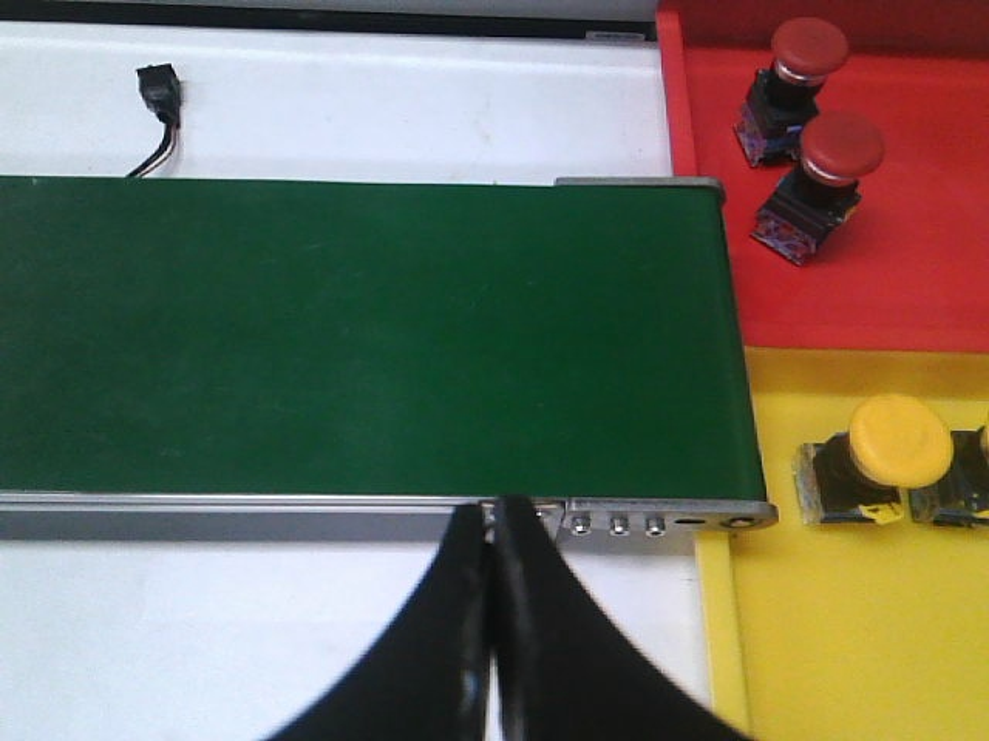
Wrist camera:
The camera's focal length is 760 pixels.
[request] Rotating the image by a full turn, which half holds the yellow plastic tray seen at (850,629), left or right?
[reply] right
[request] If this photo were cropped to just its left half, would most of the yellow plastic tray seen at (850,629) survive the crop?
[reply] no
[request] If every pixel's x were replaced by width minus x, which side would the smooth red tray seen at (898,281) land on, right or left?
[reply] left
